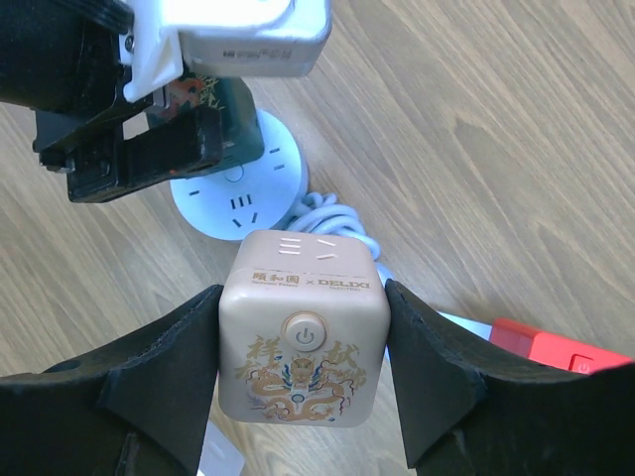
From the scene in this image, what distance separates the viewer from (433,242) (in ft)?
1.02

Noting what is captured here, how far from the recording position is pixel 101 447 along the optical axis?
66mm

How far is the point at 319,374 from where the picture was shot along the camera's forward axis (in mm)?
132

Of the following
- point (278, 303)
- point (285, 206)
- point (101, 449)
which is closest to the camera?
point (101, 449)

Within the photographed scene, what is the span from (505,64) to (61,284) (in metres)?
0.41

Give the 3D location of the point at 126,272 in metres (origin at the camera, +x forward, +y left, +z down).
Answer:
(0.318, 0.157, 0.025)

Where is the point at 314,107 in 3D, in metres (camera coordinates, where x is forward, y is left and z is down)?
(0.319, 0.004, -0.109)

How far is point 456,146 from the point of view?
0.31 metres

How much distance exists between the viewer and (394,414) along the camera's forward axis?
1.002 feet

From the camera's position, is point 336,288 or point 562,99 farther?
point 562,99

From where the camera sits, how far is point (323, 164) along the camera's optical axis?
1.038 feet

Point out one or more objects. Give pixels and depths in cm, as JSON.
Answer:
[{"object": "red block", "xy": [556, 352], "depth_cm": 22.0}, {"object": "hub", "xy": [233, 193], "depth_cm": 28.2}, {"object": "beige cube plug", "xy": [303, 332], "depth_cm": 12.3}]

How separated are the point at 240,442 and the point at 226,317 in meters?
0.23

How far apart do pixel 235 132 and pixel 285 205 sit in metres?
0.07

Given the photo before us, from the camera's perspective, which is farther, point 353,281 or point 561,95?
point 561,95

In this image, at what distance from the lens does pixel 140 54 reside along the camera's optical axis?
12.1 cm

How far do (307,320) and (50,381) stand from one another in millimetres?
72

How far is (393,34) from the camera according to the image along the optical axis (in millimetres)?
319
